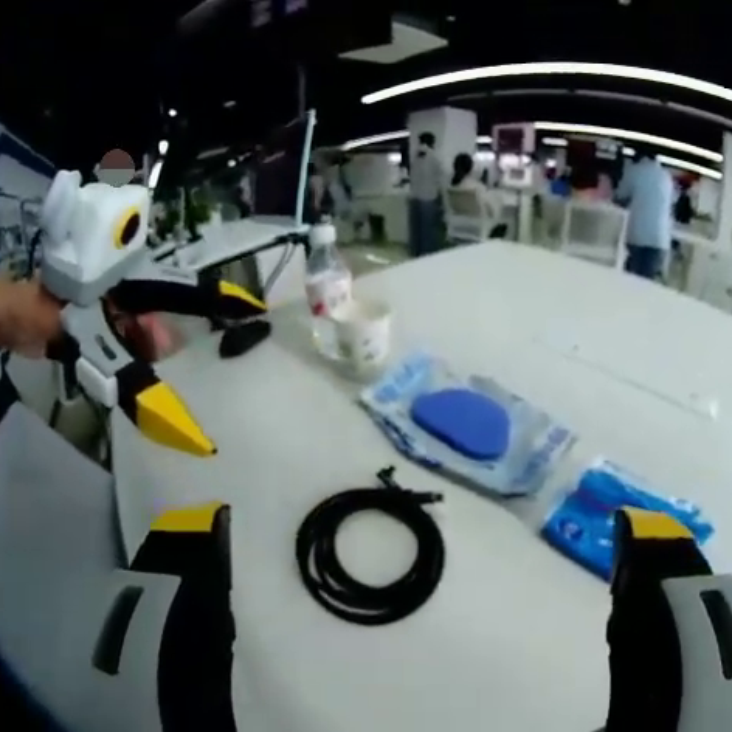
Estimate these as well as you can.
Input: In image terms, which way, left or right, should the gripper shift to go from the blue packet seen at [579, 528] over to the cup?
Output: Left.
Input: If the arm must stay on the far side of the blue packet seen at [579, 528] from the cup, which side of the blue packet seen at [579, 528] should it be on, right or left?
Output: Right.
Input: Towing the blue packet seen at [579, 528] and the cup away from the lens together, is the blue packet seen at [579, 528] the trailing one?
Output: Yes.
